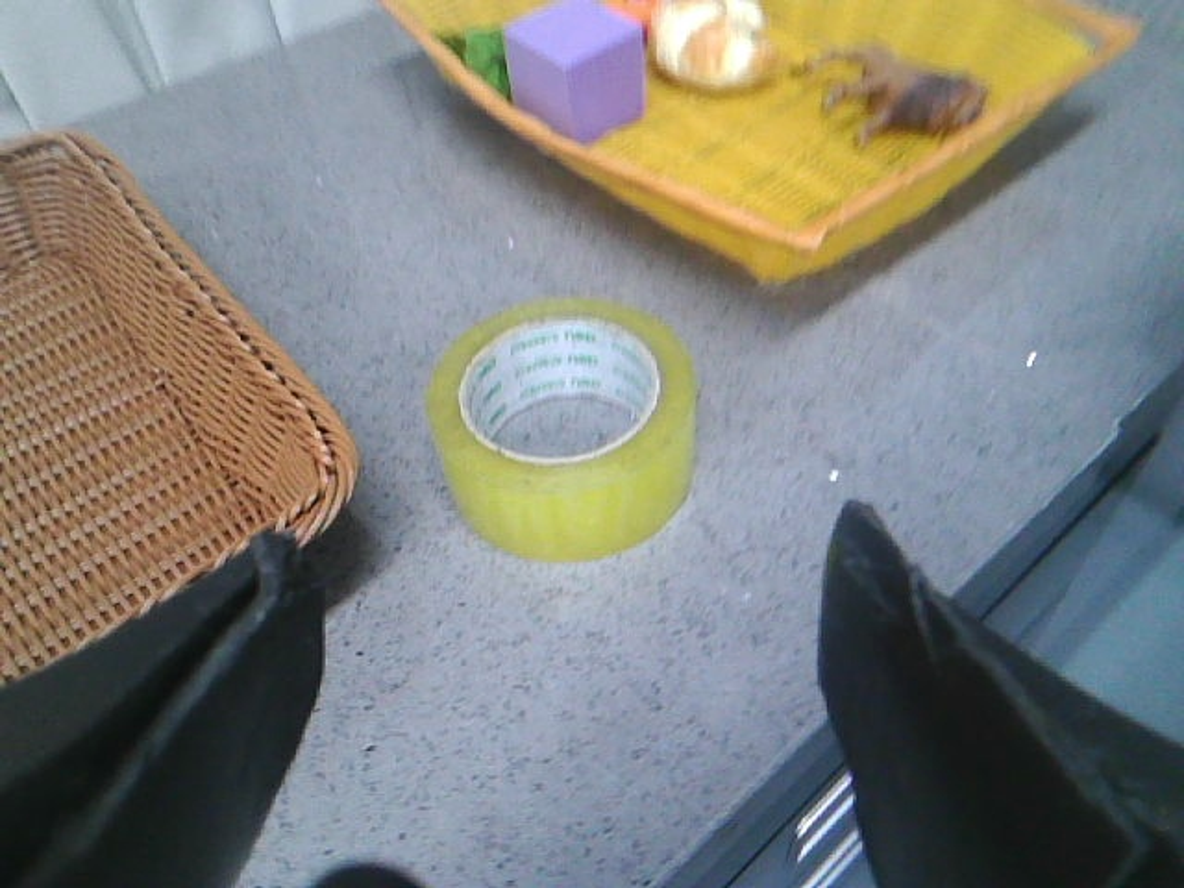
Question: Grasp planning: width of the tape seen at 574,507? Roughly is fine.
Answer: Close to 10 cm.

Question: Is it the yellow basket seen at 763,176 or the tape seen at 574,507 that's closer to the camera?
Answer: the tape

Question: Between the purple block seen at 574,54 and the brown wicker basket seen at 167,435, which is further from where the shot was taken?
Answer: The purple block is farther.

